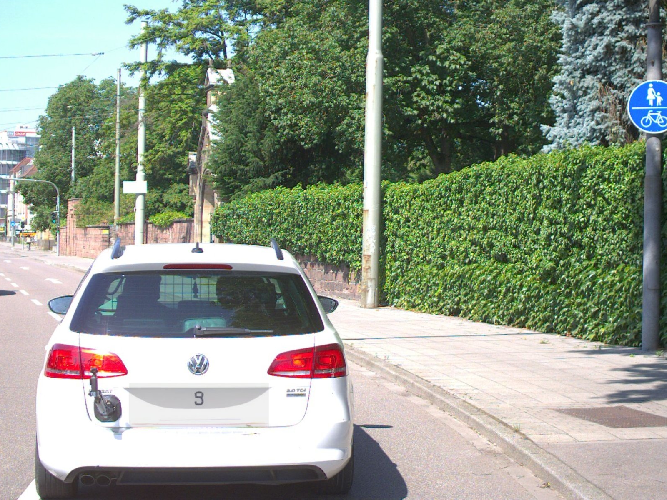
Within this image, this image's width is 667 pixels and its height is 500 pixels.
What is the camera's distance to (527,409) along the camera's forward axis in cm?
1096

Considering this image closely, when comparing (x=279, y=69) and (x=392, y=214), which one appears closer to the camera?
(x=392, y=214)

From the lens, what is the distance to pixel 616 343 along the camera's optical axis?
16.5 meters

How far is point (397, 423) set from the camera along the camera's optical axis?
35.6ft

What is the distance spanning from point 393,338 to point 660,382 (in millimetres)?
5390

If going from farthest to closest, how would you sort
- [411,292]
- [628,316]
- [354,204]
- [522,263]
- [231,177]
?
[231,177]
[354,204]
[411,292]
[522,263]
[628,316]

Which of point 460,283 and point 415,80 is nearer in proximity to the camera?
point 460,283

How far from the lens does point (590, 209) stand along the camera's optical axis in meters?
18.4

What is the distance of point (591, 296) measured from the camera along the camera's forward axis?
1881cm

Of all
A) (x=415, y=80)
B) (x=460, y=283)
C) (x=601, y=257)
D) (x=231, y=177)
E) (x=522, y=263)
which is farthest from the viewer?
(x=231, y=177)

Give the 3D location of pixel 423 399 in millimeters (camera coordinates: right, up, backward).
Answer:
(772, -1277, -12303)

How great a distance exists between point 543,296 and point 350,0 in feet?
90.4

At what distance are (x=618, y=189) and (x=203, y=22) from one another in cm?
3137

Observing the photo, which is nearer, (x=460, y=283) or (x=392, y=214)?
(x=460, y=283)

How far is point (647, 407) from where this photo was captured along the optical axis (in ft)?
36.7

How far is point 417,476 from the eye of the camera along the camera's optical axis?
28.4 feet

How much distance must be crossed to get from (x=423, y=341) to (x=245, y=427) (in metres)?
11.0

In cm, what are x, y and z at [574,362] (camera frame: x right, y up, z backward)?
(252, -117, -1498)

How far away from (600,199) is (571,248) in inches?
65.2

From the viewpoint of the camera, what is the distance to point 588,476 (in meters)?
8.36

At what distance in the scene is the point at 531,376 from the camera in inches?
541

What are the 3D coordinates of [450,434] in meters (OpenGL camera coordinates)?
(0.84, -1.32, -10.31)

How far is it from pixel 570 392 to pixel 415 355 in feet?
10.2
